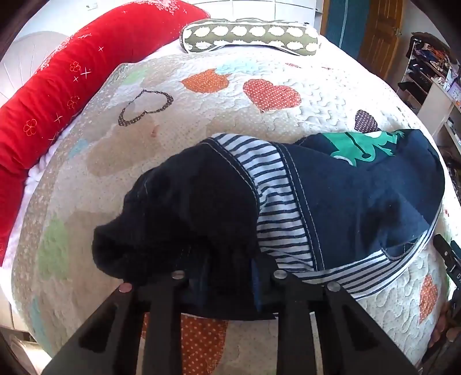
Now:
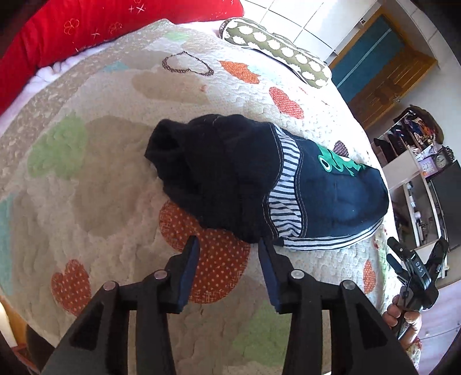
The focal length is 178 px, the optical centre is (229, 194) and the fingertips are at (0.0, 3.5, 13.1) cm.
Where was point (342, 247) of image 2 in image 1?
[387, 284]
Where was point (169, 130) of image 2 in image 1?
[105, 234]
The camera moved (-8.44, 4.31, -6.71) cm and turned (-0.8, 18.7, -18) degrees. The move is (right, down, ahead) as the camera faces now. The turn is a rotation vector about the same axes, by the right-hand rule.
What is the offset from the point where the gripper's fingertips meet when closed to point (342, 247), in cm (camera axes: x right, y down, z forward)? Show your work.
Same point in image 1: (387, 284)
Lens distortion: too large to triangulate
Depth ≈ 19.7 cm
Right of the camera ≈ 15.3 cm
Down from the camera ≈ 7.3 cm
Offset = (right, down, depth) - fingertips = (15.3, 7.3, 19.7) - (0.0, 3.5, 13.1) = (15.3, 3.8, 6.6) cm
Between the fingers? no
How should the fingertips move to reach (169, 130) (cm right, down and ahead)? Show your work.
Same point in image 1: (105, 234)
Lens distortion: too large to triangulate
Depth ≈ 14.2 cm
Right of the camera ≈ -5.2 cm
Down from the camera ≈ -5.6 cm
Offset = (right, down, depth) - fingertips = (-5.2, -5.6, 14.2) - (0.0, 3.5, 13.1) = (-5.2, -9.1, 1.1) cm
Between the fingers? no
